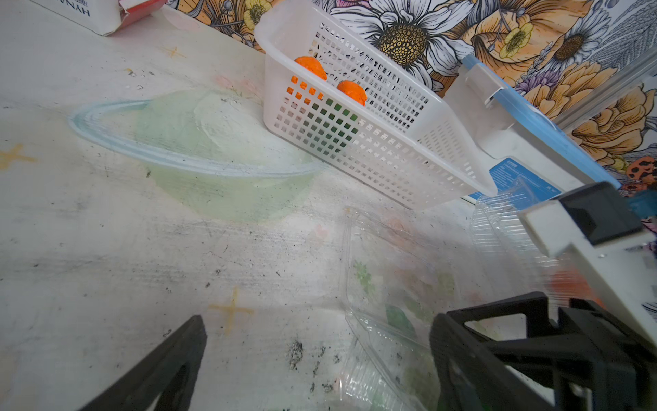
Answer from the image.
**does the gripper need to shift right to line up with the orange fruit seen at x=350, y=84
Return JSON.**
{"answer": true}

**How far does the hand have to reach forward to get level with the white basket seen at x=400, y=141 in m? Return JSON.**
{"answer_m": 0.191}

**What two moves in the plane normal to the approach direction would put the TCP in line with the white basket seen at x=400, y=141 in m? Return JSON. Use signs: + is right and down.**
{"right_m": 0.087, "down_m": -0.026}

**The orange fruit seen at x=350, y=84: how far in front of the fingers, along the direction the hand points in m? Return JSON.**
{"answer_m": 0.354}

